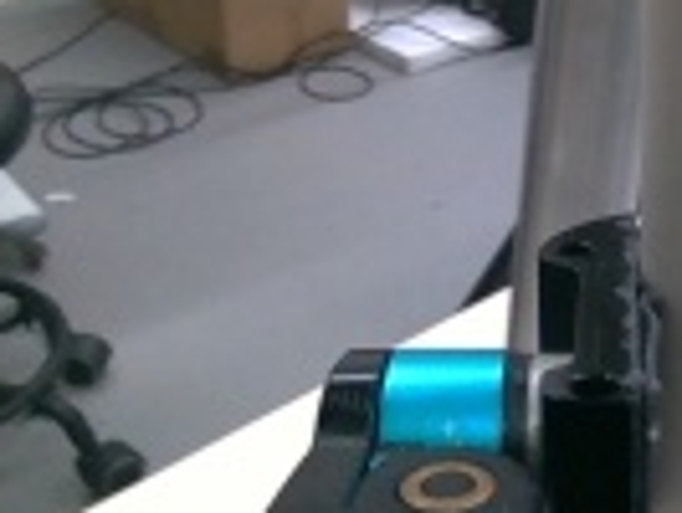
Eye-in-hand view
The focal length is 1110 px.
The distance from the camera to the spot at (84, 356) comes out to 1.4 m.
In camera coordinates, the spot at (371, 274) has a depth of 1.7 m.
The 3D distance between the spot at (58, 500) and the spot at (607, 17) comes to 1.2 m.
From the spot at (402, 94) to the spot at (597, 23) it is 2.0 m.
